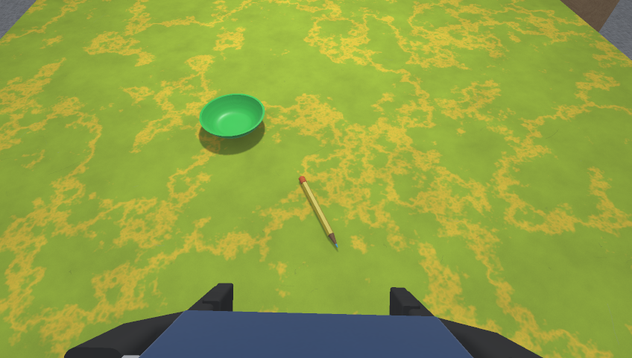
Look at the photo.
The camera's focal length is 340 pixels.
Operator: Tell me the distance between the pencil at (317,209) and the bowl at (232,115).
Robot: 8.5 inches
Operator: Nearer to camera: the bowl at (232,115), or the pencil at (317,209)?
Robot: the pencil
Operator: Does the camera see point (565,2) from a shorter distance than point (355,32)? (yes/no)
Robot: no
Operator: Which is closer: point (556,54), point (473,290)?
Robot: point (473,290)
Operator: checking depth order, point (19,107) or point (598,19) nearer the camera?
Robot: point (19,107)
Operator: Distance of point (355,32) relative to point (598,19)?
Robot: 73.3 inches
